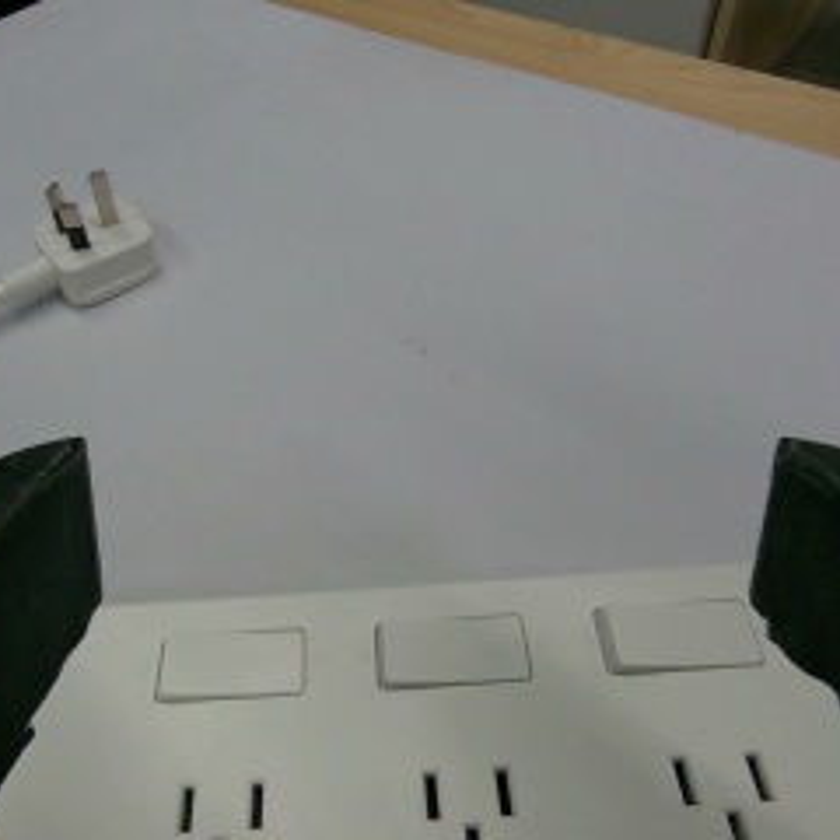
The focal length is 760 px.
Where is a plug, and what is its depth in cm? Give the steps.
Location: (96, 250)
Edge pixels: (49, 259), (135, 213)
Size in the image = sqrt((135 - 49)**2 + (259 - 213)**2) = 98 px
True size ~ 3.5 cm
Distance from the camera = focal length * true size / size in the image = 760 * 3.5 / 98 = 27.1 cm
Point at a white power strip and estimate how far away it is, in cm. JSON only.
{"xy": [435, 715], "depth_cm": 14.2}
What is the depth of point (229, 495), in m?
0.21
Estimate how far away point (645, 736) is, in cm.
13.6
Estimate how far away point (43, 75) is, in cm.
39.7
